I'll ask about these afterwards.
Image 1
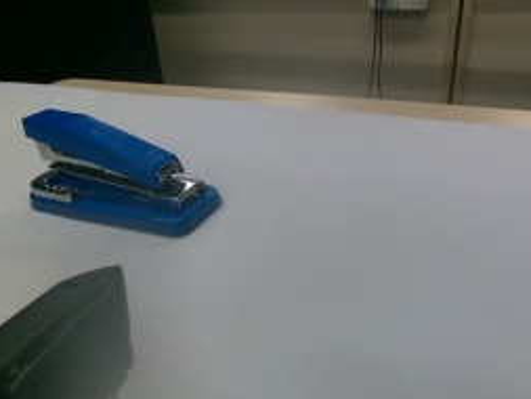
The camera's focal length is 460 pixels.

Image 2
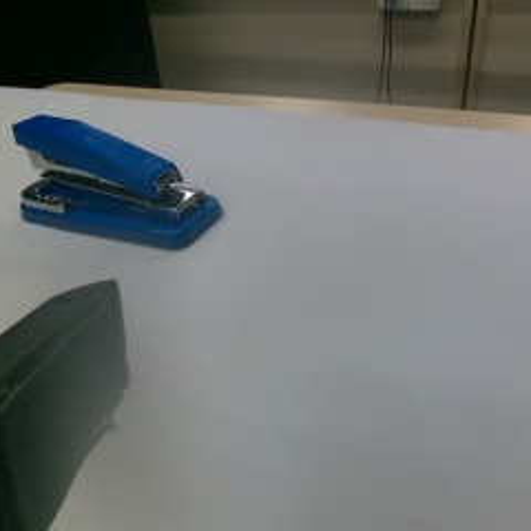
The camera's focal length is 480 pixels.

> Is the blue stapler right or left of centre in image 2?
left
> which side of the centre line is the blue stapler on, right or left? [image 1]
left
